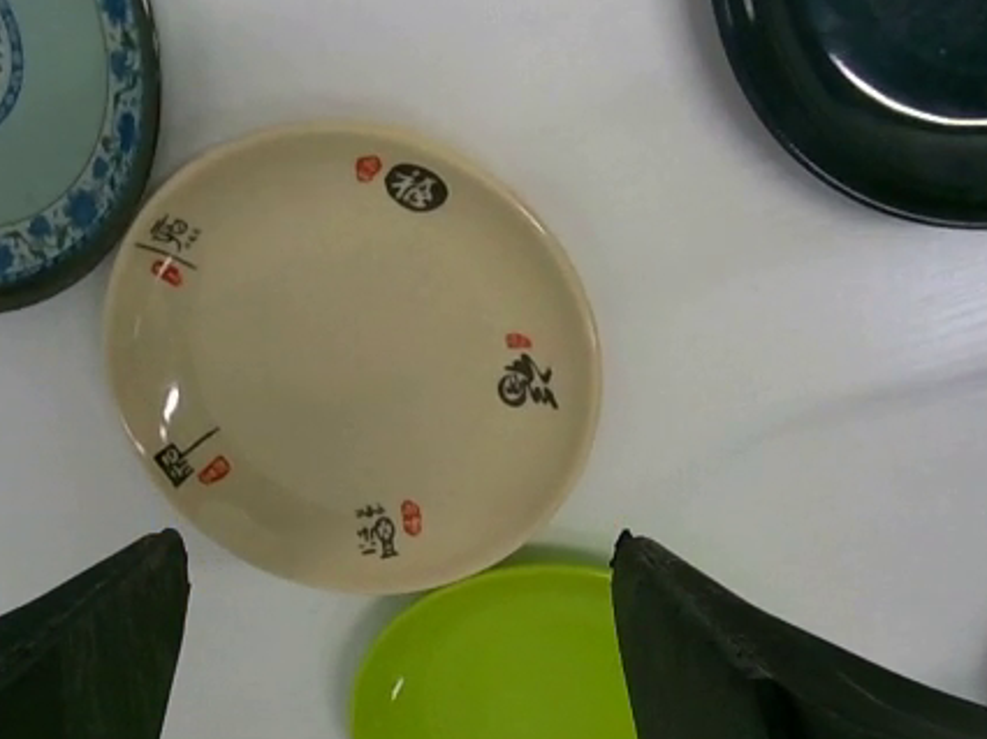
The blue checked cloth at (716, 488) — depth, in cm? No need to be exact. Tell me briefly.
I don't see a blue checked cloth.
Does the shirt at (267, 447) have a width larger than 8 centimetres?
I don't see any shirt in this image.
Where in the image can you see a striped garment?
I can't tell, because I don't see any striped garment.
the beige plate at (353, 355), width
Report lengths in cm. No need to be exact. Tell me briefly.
Looks like 15 centimetres.
